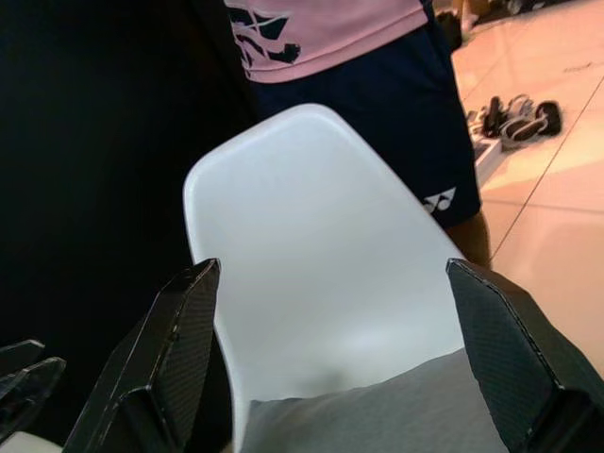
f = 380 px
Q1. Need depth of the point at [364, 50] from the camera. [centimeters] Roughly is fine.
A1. About 53 cm.

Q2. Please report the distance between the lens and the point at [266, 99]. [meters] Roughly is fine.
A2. About 0.64 m.

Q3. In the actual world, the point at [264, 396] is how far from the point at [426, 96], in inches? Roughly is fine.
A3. About 20 in.

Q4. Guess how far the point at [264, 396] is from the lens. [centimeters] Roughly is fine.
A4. About 57 cm.

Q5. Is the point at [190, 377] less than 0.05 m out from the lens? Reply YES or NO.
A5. NO.

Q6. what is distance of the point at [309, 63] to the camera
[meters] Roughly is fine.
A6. About 0.55 m.

